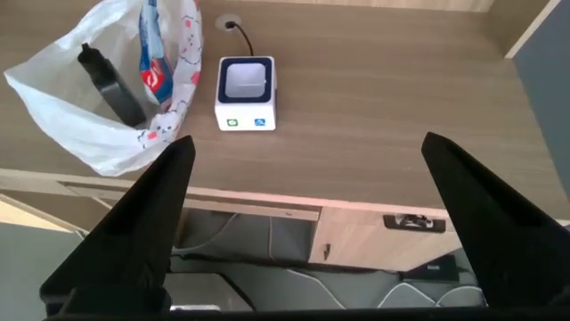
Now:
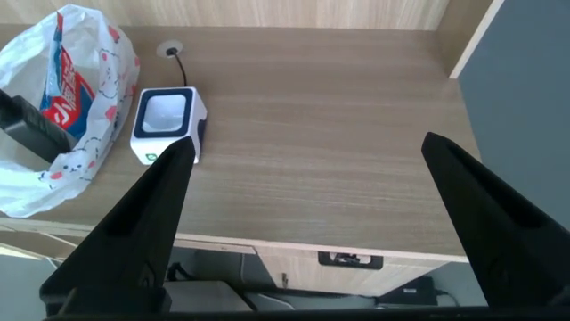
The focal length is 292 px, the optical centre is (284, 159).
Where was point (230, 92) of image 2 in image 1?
[295, 65]
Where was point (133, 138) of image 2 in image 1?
[217, 103]
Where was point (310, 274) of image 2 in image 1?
[355, 244]
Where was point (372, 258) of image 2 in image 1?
[435, 222]
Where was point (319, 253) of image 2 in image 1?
[384, 217]
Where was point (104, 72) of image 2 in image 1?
[185, 39]
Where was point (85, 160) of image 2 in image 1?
[174, 122]
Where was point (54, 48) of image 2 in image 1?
[151, 12]
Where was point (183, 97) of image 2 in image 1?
[261, 66]
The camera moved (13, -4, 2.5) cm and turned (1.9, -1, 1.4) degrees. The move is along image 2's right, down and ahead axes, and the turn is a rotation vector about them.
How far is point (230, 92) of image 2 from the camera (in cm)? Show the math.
Same point in image 1: (295, 65)
Lens distortion: small
With the camera's turn undone = (295, 65) rotated by (-1.9, 1, -1.4) degrees = (298, 75)
Shift in x = 298 - 230 = 68 px
Pixels from centre = 298 - 284 = 14 px
Depth = (focal length * move right - pixels from centre * move ahead) / shift = (292 * 13 - 14 * 2.5) / 68 = (3796 - 35) / 68 = 3761 / 68 = 55.3 cm
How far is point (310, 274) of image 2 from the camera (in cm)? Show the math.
Same point in image 1: (355, 244)
Lens distortion: small
With the camera's turn undone = (355, 244) rotated by (-1.9, 1, -1.4) degrees = (363, 253)
Shift in x = 363 - 310 = 53 px
Pixels from centre = 363 - 284 = 79 px
Depth = (focal length * move right - pixels from centre * move ahead) / shift = (292 * 13 - 79 * 2.5) / 53 = (3796 - 197.5) / 53 = 3598.5 / 53 = 67.9 cm
